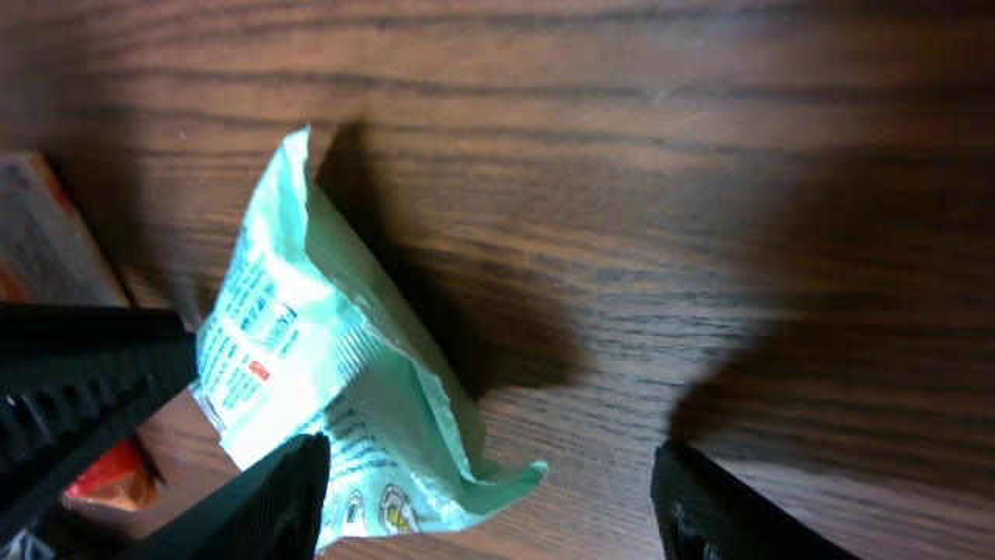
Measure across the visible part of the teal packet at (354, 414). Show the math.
Actual span: about 7.4 cm
Opposite edges: (236, 247), (437, 531)
Apparent span = sqrt((437 - 236)^2 + (531 - 247)^2) = 348 px
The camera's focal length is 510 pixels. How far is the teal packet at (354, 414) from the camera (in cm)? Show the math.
Depth = focal length * actual span / apparent span = 510 * 7.4 / 348 = 10.8 cm
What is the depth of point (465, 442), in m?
0.10
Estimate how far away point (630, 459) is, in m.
0.11
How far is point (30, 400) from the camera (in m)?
0.13
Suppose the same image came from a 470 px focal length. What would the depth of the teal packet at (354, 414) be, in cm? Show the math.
Depth = focal length * actual span / apparent span = 470 * 7.4 / 348 = 10.0 cm
